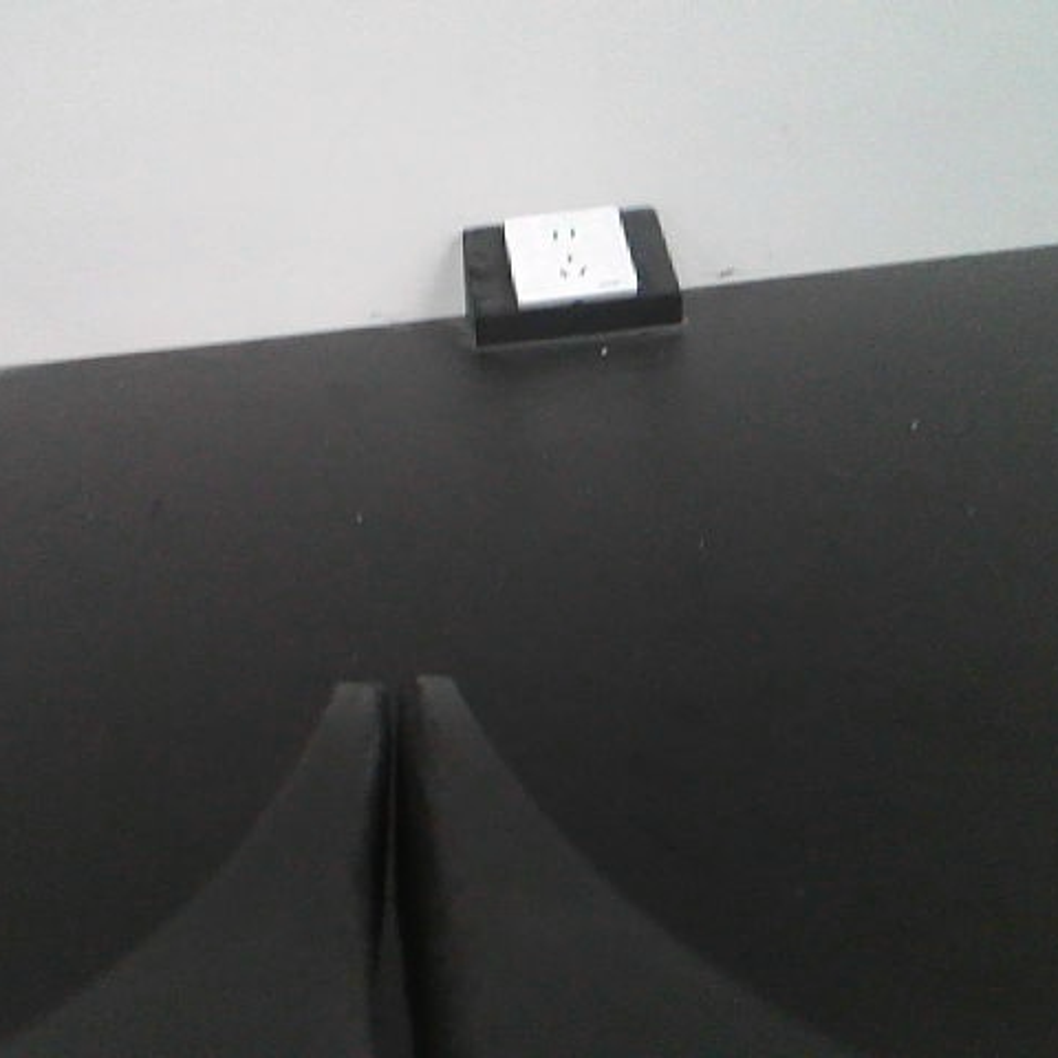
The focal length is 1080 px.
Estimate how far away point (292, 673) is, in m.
0.431
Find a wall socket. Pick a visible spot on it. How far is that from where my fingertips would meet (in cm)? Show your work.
Where the fingertips would meet: pixel (392, 750), depth ≈ 12.0 cm
Wall socket: pixel (571, 258), depth ≈ 78.8 cm
Ahead = object depth − fingertip depth = 78.8 − 12.0 = 66.8 cm
Right of the fingertips ≈ 13.2 cm
Down from the fingertips ≈ -19.0 cm
Total distance = √(ahead² + right² + down²) = √(66.8² + 13.2² + (-19.0)²) = 70.7 cm
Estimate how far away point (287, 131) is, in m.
0.802
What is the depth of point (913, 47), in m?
0.786
